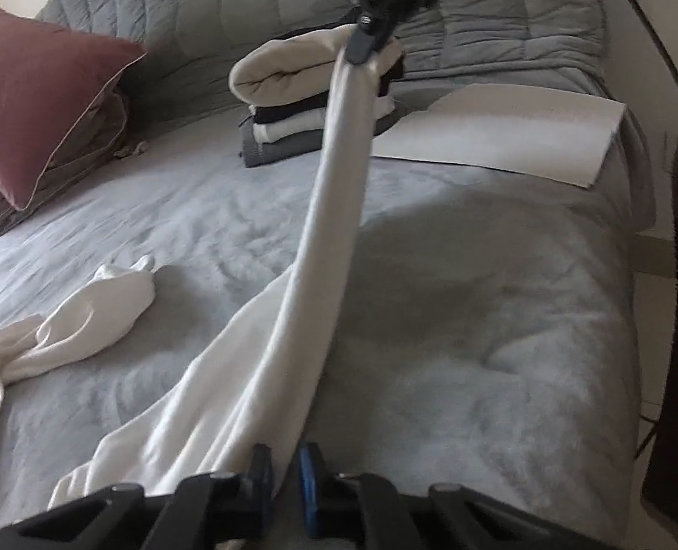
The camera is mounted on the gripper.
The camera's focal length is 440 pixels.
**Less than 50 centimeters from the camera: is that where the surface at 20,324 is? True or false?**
True.

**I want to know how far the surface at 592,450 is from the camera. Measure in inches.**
5.2 inches.

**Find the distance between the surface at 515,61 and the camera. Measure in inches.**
22.3 inches.

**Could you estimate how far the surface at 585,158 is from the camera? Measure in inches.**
12.8 inches.

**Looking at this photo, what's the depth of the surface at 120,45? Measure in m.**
0.735 meters.

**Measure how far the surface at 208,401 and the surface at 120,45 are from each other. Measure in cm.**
85.4 centimeters.

